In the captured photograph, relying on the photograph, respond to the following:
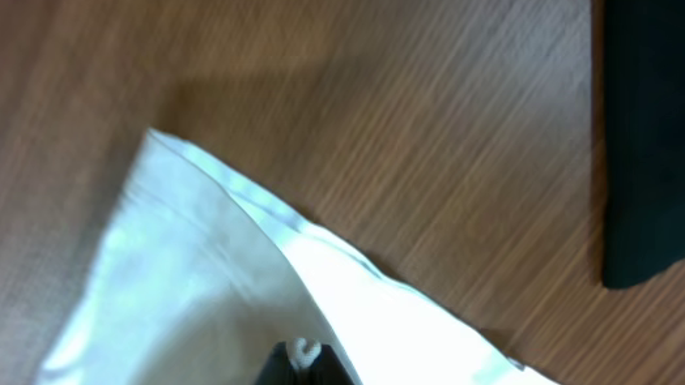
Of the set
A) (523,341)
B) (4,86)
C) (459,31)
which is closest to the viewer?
(4,86)

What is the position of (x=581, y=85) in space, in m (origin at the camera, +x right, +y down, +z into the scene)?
(0.107, -0.048, 0.201)

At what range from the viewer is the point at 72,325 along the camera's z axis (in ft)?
0.568

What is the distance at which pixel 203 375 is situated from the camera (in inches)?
7.57

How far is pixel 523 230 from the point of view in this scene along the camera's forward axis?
0.723 ft

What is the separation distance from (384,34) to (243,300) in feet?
0.419

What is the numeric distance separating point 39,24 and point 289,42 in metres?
0.086

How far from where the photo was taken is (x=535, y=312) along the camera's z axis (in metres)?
0.242

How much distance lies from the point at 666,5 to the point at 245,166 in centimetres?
19.1

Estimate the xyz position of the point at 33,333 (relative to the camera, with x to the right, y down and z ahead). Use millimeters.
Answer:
(-135, 62, 172)

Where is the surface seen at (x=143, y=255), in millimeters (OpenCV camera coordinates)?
(-83, 26, 169)

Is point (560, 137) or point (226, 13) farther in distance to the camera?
point (560, 137)

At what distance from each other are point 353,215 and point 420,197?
0.106 ft

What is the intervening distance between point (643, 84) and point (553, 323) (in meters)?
0.133

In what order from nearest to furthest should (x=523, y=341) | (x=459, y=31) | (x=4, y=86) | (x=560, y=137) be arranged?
(x=4, y=86)
(x=459, y=31)
(x=560, y=137)
(x=523, y=341)

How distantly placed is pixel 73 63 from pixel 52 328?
0.114 meters

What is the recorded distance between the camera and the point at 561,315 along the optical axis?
0.248 meters

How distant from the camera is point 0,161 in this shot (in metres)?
0.148

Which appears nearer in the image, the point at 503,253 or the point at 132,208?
the point at 132,208

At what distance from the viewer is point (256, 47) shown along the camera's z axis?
0.159 metres

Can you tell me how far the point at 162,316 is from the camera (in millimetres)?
180

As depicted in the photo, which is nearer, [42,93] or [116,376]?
[42,93]

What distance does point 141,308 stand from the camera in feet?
0.580
